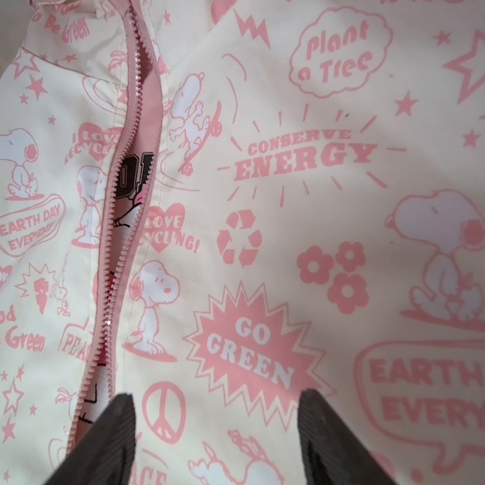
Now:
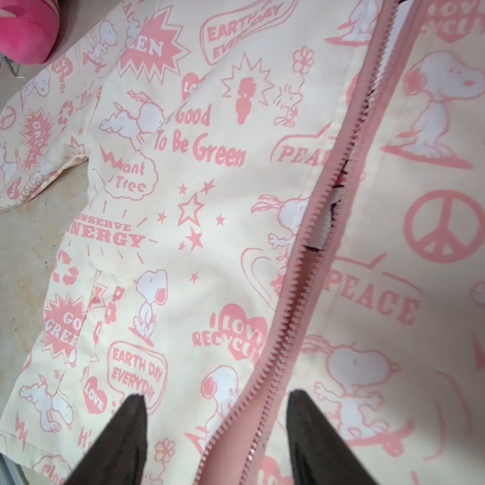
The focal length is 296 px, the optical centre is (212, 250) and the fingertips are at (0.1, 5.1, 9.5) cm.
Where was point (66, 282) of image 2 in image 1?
out of view
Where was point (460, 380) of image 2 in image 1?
out of view
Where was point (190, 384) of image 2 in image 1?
out of view
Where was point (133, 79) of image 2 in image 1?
out of view
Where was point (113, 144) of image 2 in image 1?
out of view
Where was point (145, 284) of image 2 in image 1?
out of view
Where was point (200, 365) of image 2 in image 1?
out of view
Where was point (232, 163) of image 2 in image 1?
[36, 348]
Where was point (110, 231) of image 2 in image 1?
out of view
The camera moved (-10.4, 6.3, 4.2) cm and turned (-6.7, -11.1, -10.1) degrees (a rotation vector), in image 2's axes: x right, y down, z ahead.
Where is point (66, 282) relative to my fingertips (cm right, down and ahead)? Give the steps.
In image 1: out of view, so can't triangulate
Estimated depth ~ 25.2 cm
Right of the camera = (x - centre x) * depth / focal length = (66 - 212) * 25.2 / 296 = -12.4 cm
Down from the camera = (y - centre y) * depth / focal length = (282 - 250) * 25.2 / 296 = 2.7 cm
Offset = (right, down, depth) - fingertips = (-12.4, 2.7, 25.2) - (0.1, 5.1, 9.5) = (-12.5, -2.4, 15.7) cm
Is that point where the fingertips would close? no
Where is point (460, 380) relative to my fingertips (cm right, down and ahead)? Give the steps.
In image 1: out of view, so can't triangulate
Estimated depth ~ 12.0 cm
Right of the camera ~ 10.1 cm
Down from the camera ~ 4.9 cm
Offset = (right, down, depth) - fingertips = (10.1, 4.9, 12.0) - (0.1, 5.1, 9.5) = (10.0, -0.2, 2.5) cm
Is that point where the fingertips would close? no
